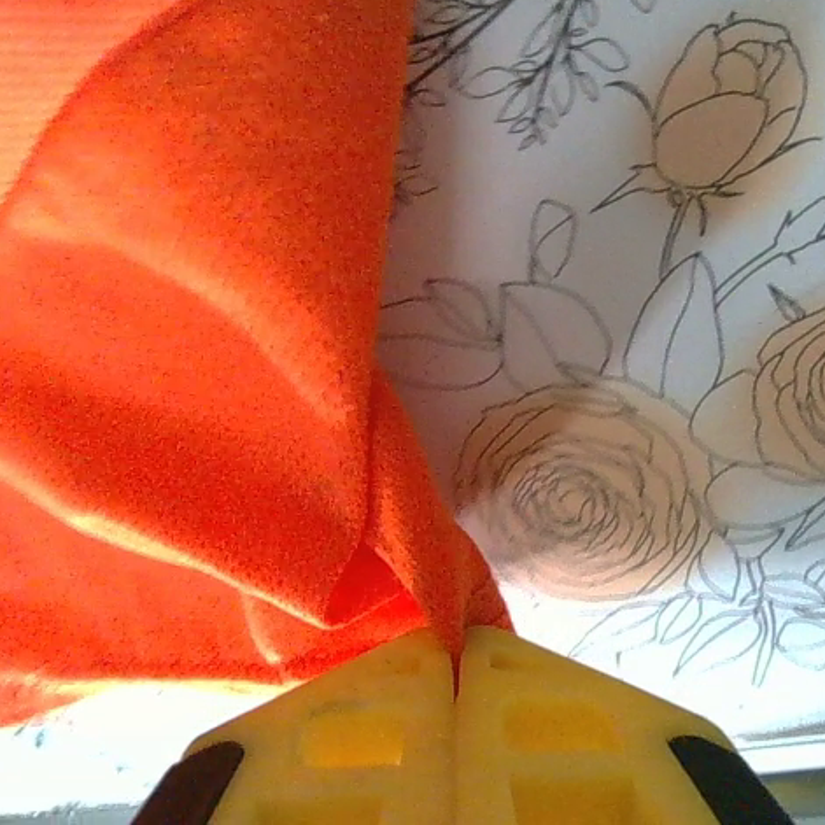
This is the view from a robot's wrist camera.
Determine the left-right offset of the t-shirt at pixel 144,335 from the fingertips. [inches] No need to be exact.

left by 2 in

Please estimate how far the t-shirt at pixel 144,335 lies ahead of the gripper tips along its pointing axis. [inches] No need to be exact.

1 in

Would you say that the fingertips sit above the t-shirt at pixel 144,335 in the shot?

no

